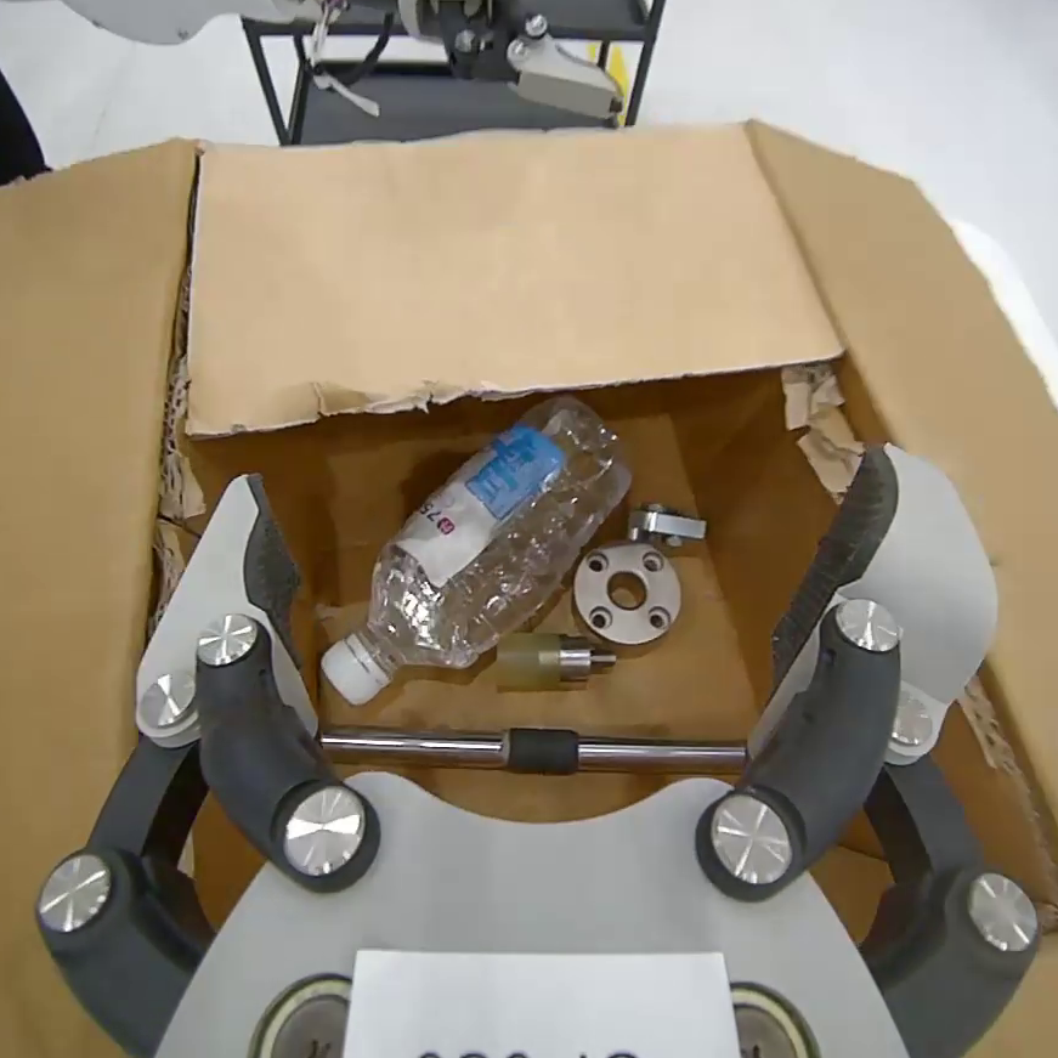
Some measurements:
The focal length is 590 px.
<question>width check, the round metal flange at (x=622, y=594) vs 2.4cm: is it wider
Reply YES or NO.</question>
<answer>YES</answer>
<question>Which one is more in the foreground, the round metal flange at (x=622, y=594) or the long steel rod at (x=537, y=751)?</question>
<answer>The long steel rod is closest.</answer>
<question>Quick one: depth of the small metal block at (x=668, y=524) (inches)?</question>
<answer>Approximately 12.8in.</answer>
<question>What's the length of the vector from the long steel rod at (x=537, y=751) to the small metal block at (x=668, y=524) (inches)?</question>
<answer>It comes to 5.2in.</answer>
